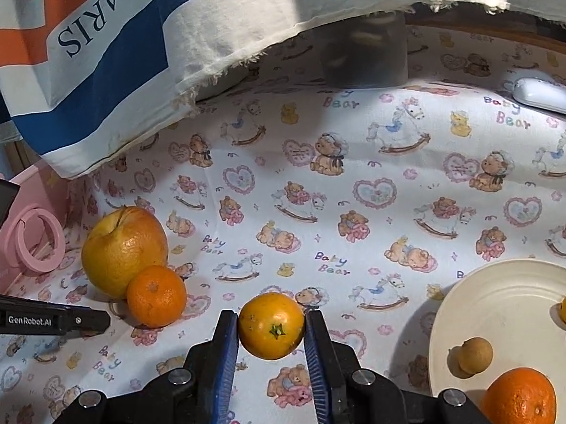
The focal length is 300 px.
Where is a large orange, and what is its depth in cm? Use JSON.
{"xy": [157, 290], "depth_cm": 22.1}
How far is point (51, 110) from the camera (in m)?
0.284
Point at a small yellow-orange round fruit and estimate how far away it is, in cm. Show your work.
Location: (272, 318)
Opposite edges: (270, 292), (270, 359)
Span in the image = 359 - 292 = 67 px
Real span ≈ 2.7 cm
Depth = focal length * real span / span in the image = 300 * 2.7 / 67 = 12.1 cm
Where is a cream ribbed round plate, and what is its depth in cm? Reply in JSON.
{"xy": [508, 303], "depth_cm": 17.6}
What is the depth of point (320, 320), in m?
0.111
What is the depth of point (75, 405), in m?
0.060
